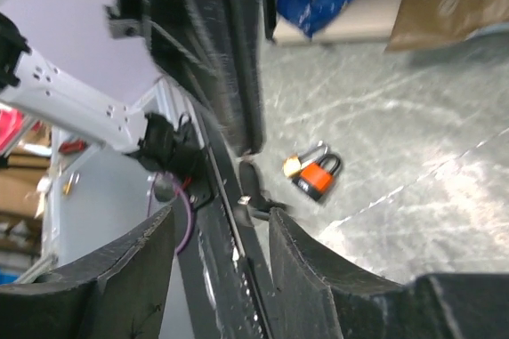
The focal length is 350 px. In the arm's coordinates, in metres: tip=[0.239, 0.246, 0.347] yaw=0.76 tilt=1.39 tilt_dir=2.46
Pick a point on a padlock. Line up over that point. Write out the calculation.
Padlock: pixel (314, 180)
Spot straight below the gripper: (407, 298)
Gap right in the image ≈ -0.083 m
Gap up in the image ≈ 0.161 m
Image right, in the arm's axes = (cos(yaw), sin(yaw)) = (cos(0.76), sin(0.76)) = (0.725, 0.689)
Image up, in the arm's axes = (-sin(yaw), cos(yaw)) = (-0.689, 0.725)
Move = gap right × image right + gap up × image up = -0.083 × (0.725, 0.689) + 0.161 × (-0.689, 0.725) = (-0.171, 0.060) m
Goal = tip + move = (0.239, 0.246) + (-0.171, 0.060) = (0.068, 0.306) m
Distance to move = √((-0.171)² + 0.060²) = 0.181 m
Already lined up (within 0.02 m)? 0.181 ≥ 0.02, so no
